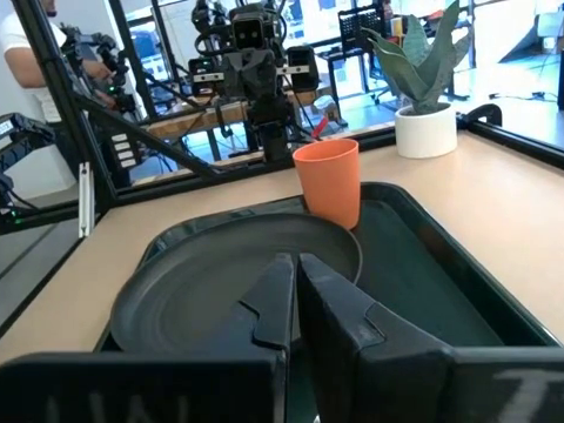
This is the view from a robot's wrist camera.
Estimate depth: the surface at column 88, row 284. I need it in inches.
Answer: Approximately 22.9 in.
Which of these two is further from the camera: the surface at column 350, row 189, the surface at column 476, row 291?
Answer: The surface at column 350, row 189.
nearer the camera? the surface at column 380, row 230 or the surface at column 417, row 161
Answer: The surface at column 380, row 230.
